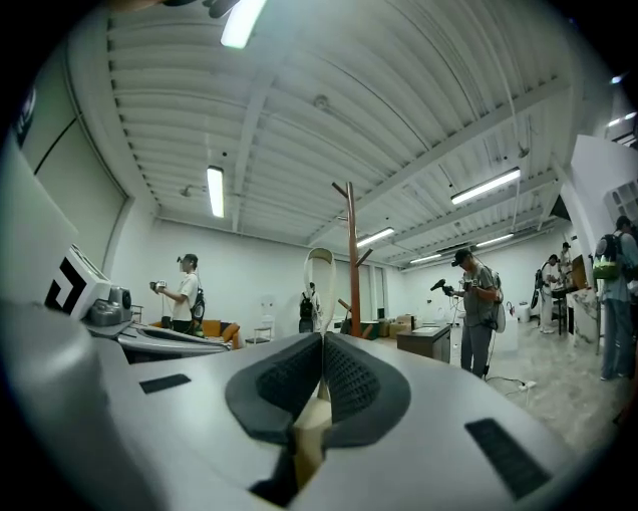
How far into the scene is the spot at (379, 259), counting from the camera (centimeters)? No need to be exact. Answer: I'd say 579 cm.
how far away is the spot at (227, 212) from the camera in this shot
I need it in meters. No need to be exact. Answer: It's about 3.27 m away.
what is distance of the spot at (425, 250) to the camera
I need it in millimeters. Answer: That's 4881 mm.
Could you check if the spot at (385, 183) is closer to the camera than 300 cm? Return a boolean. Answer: True
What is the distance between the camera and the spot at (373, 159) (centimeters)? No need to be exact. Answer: It's 199 cm away.
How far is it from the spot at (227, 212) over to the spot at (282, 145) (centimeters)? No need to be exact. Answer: About 228 cm.
